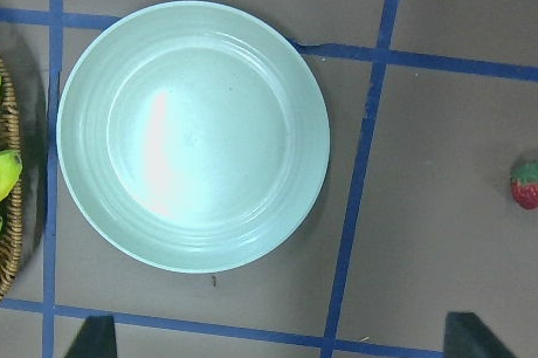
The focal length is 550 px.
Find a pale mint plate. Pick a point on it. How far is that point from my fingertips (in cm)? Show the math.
Where the fingertips would meet: at (278, 326), depth ≈ 15.9 cm
Pale mint plate: at (192, 125), depth ≈ 41.1 cm
Ahead = object depth − fingertip depth = 41.1 − 15.9 = 25.2 cm
Right of the fingertips ≈ -4.7 cm
Down from the fingertips ≈ -9.0 cm
Total distance = √(ahead² + right² + down²) = √(25.2² + (-4.7)² + (-9.0)²) = 27.2 cm
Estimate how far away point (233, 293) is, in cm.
45.5
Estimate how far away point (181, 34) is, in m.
0.386
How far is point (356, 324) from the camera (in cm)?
45.9
